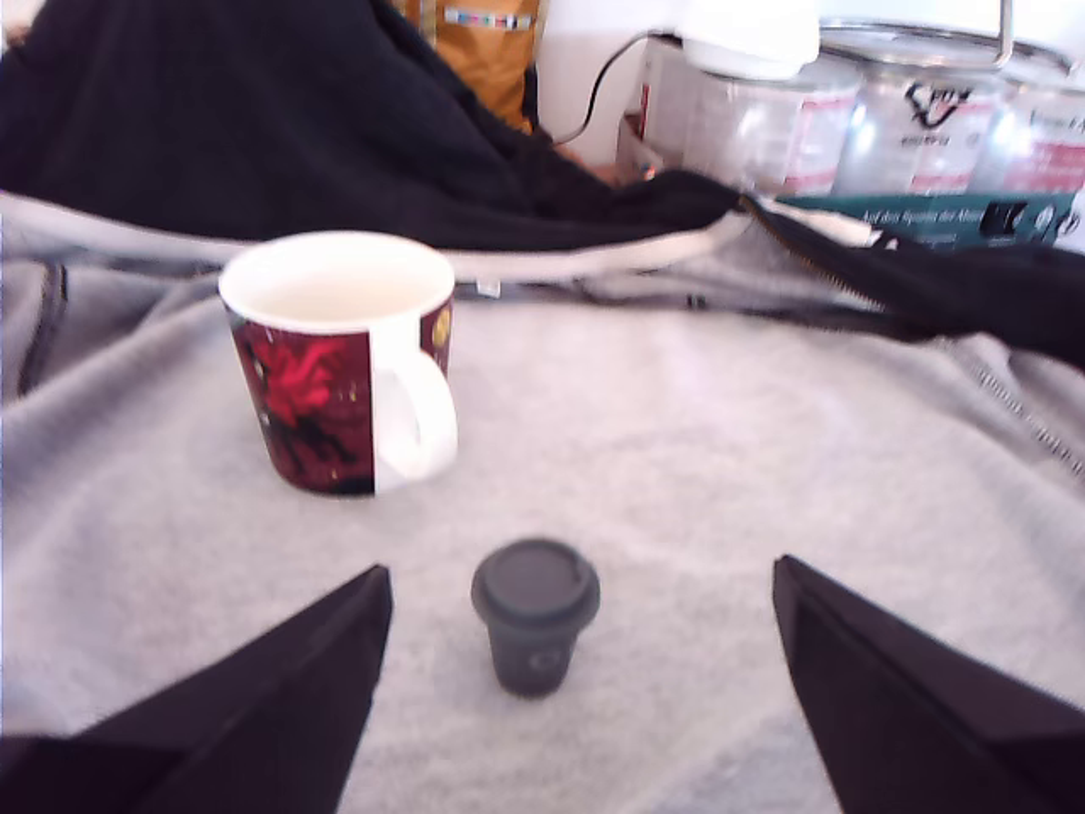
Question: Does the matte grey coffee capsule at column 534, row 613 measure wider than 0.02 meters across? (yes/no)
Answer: Yes.

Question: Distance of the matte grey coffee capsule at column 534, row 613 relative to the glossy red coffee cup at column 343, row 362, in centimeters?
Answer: Approximately 10.0 centimeters.

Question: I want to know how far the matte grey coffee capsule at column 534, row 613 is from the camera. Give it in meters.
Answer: Approximately 0.213 meters.

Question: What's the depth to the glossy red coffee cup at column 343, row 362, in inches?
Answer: Approximately 9.6 inches.

